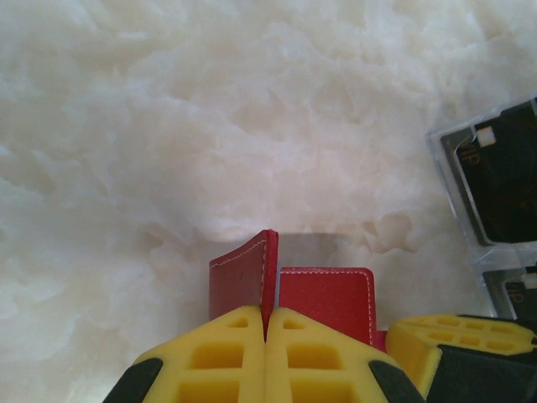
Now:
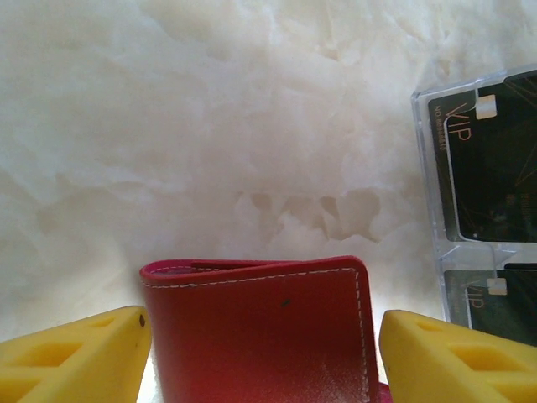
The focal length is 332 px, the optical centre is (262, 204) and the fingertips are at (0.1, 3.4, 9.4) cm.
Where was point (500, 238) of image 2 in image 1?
[525, 238]
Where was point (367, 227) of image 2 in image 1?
[403, 242]
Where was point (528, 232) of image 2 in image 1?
out of view
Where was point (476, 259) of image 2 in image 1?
[506, 260]
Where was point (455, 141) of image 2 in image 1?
[467, 165]
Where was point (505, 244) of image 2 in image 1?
[533, 243]
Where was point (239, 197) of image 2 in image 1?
[303, 229]
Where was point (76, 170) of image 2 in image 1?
[203, 223]
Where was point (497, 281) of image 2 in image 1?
[527, 276]
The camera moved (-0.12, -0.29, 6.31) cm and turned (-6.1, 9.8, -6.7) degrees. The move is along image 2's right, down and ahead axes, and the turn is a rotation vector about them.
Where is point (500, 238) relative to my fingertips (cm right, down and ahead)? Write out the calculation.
Same point in image 1: (525, 238)
Lens distortion: small
Without the rotation = (525, 238) rotated by (6.1, -9.8, 6.7) degrees = (438, 225)
Shift in x = 438 − 500 = -62 px
Pixels from centre = 438 − 262 = 176 px
Depth = (focal length × move right − pixels from centre × move ahead) / shift = (332 × (-0.12) − 176 × 6.31) / (-62) = (-39.84 − 1110.56) / (-62) = -1150.4 / (-62) = 18.6 cm
Right of the camera ≈ 13.6 cm
Down from the camera ≈ 1.9 cm
From the fingertips = (right, down, depth) − fingertips = (13.6, 1.9, 18.6) − (0.1, 3.4, 9.4) = (13.5, -1.5, 9.2) cm
Between the fingers? no
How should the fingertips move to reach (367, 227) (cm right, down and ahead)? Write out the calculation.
Same point in image 1: (403, 242)
Lens distortion: small
Without the rotation = (403, 242) rotated by (6.1, -9.8, 6.7) degrees = (336, 217)
Shift in x = 336 − 367 = -31 px
Pixels from centre = 336 − 262 = 74 px
Depth = (focal length × move right − pixels from centre × move ahead) / shift = (332 × (-0.12) − 74 × 6.31) / (-31) = (-39.84 − 466.94) / (-31) = -506.78 / (-31) = 16.3 cm
Right of the camera = (x − centre x) × depth / focal length = (367 − 262) × 16.3 / 332 = 5.2 cm
Down from the camera = (y − centre y) × depth / focal length = (227 − 204) × 16.3 / 332 = 1.1 cm
From the fingertips = (right, down, depth) − fingertips = (5.2, 1.1, 16.3) − (0.1, 3.4, 9.4) = (5.1, -2.3, 6.9) cm
Between the fingers? no
